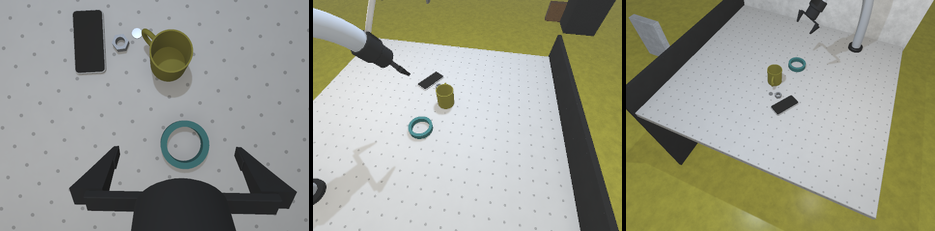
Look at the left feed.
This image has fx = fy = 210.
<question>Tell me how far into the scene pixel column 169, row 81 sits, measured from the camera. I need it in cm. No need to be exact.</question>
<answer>It's about 47 cm away.</answer>
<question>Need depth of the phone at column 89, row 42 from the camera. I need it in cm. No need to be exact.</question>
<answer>Roughly 47 cm.</answer>
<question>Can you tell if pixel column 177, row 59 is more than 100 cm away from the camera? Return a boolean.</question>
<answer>False</answer>
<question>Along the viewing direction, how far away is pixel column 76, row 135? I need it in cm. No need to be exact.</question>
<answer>47 cm from the camera.</answer>
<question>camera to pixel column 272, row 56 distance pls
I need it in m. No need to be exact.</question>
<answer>I'd say 0.48 m.</answer>
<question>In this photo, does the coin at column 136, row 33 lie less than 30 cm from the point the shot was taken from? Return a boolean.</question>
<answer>False</answer>
